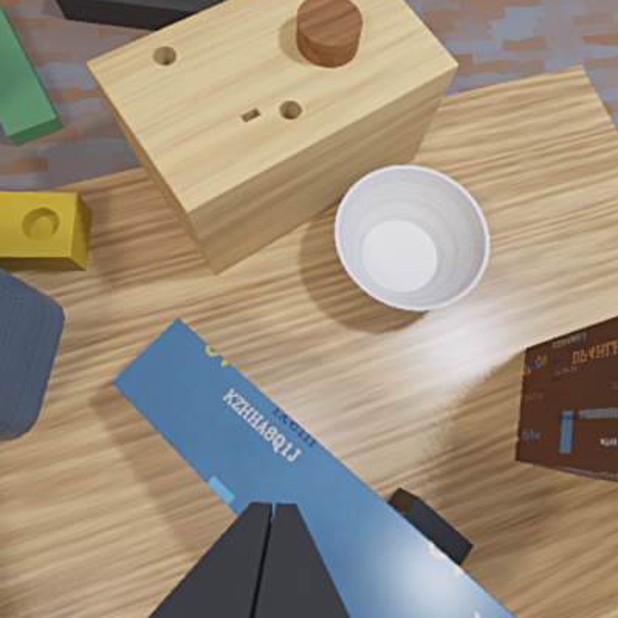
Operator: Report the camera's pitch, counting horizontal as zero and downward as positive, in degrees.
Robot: 73 degrees
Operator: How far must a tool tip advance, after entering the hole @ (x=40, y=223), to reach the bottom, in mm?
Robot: 8 millimeters
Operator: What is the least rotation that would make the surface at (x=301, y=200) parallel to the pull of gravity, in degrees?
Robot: 0 degrees
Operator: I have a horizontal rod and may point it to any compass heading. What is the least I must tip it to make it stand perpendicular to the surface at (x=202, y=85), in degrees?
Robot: 90 degrees
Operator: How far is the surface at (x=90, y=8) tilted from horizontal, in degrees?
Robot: 90 degrees
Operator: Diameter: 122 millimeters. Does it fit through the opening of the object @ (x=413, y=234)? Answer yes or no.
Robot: No
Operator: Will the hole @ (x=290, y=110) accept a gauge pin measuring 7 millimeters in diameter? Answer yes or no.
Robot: Yes
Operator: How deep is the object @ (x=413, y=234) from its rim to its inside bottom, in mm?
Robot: 28 millimeters
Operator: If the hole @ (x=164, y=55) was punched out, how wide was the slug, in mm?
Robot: 11 millimeters
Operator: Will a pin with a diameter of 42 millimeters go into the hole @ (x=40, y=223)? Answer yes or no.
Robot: No
